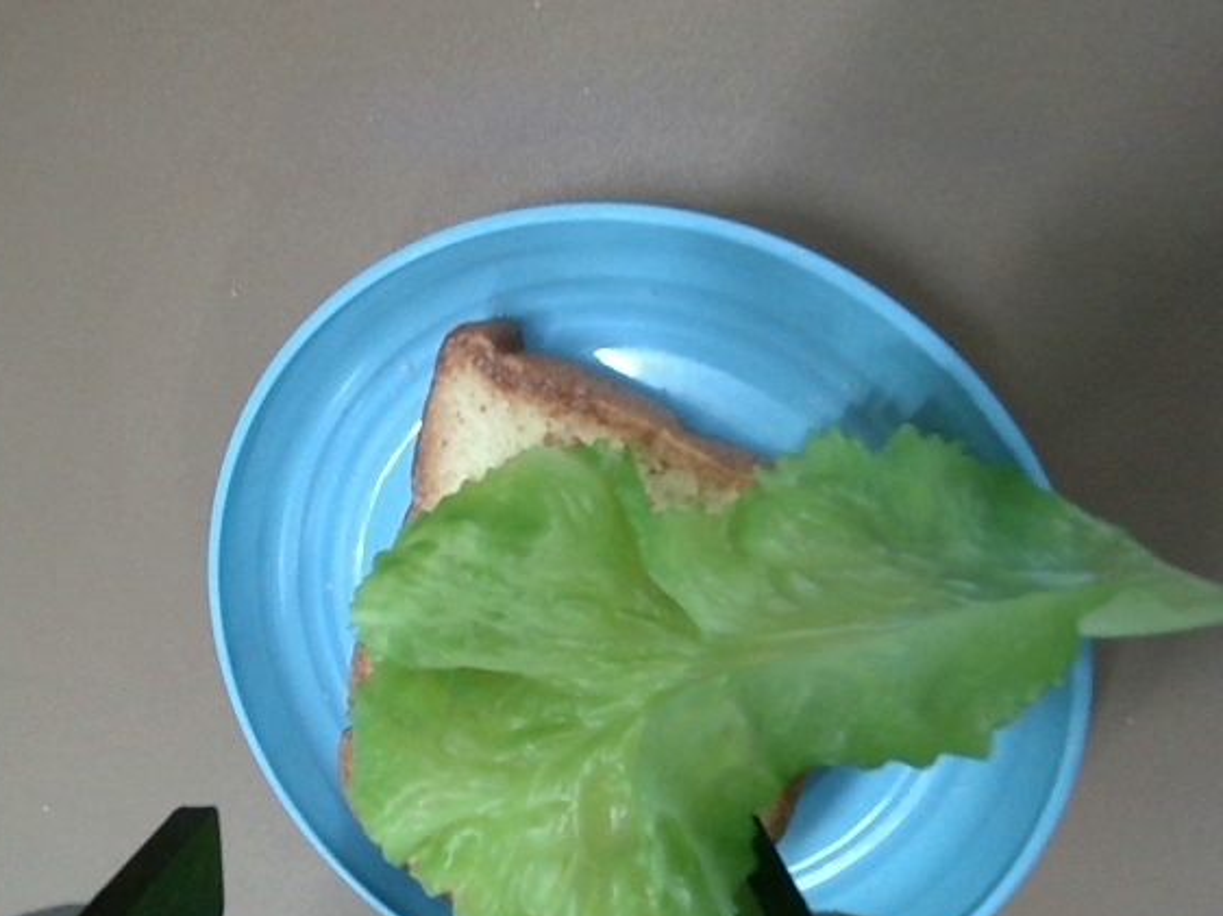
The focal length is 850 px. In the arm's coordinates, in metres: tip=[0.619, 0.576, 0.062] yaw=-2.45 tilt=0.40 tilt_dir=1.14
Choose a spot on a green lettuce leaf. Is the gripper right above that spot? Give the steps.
Green lettuce leaf: pixel (610, 673)
Spot straight below the gripper: (476, 832)
Gap right in the picture ≈ 0.029 m
Gap up in the picture ≈ 0.042 m
Picture right, in the arm's axes = (cos(yaw), sin(yaw)) = (cos(-2.45), sin(-2.45)) = (-0.770, -0.638)
Picture up, in the arm's axes = (-sin(yaw), cos(yaw)) = (0.638, -0.770)
Move = gap right · picture right + gap up · picture up = 0.029 · (-0.770, -0.638) + 0.042 · (0.638, -0.770) = (0.004, -0.051) m
Goal = tip + move = (0.619, 0.576) + (0.004, -0.051) = (0.623, 0.525) m
Length of the move = √(0.004² + (-0.051)²) = 0.051 m
Lined up (within 0.02 m)? 0.051 ≥ 0.02, so no
